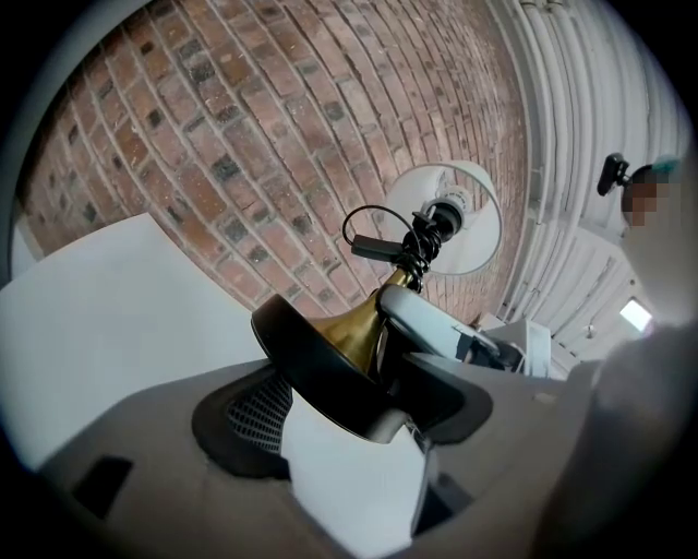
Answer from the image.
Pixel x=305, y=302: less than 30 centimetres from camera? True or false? False.
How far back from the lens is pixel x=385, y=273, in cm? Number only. 50.4
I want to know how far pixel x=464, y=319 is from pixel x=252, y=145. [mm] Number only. 1557
